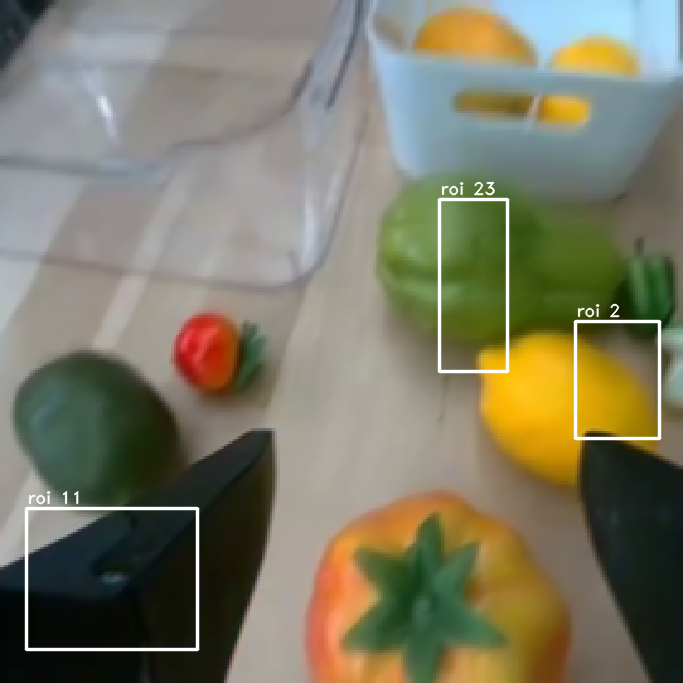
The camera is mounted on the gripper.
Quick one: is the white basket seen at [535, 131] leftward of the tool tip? No
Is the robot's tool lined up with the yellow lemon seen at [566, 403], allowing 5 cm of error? No
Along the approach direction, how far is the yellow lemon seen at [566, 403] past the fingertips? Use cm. Roughly 9.8 cm
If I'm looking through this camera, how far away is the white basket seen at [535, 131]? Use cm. Roughly 27.0 cm
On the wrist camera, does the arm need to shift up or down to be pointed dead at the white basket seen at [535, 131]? Up
